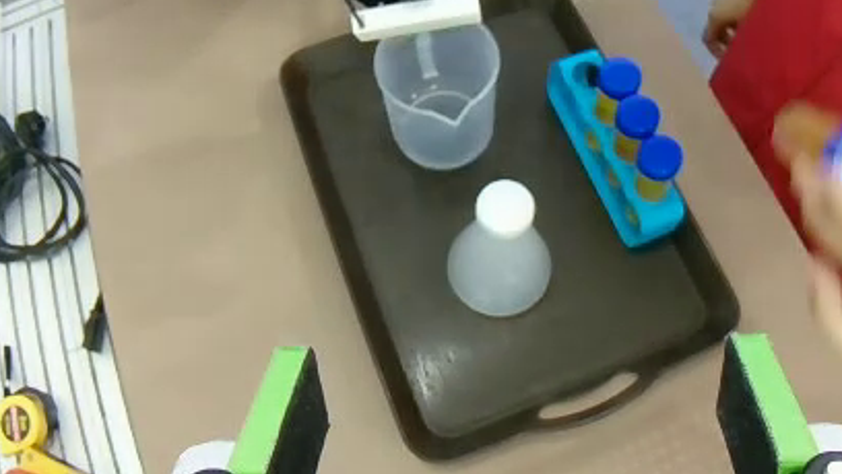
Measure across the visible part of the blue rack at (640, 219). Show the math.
True size ≈ 17.4 cm
Edge pixels: (567, 58), (662, 239)
Size in the image = √((662 - 567)² + (239 - 58)²) = 204 px
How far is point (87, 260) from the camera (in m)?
0.736
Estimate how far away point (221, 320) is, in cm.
58.5
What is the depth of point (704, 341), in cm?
57.6
